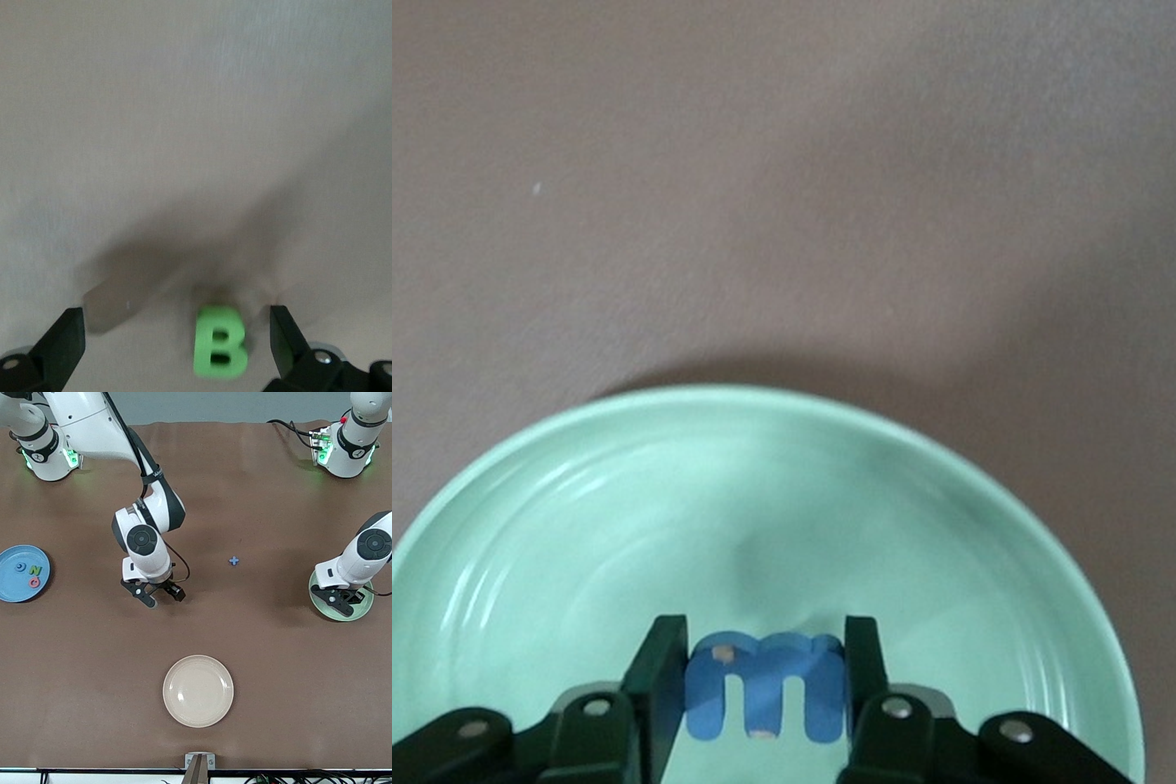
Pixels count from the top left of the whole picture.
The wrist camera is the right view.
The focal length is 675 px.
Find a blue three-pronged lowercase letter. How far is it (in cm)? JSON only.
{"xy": [765, 682], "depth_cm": 15.0}
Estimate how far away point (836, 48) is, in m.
0.156
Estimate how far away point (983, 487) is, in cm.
14.4
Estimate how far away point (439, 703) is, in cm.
19.1
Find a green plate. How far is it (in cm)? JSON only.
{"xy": [592, 502], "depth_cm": 17.8}
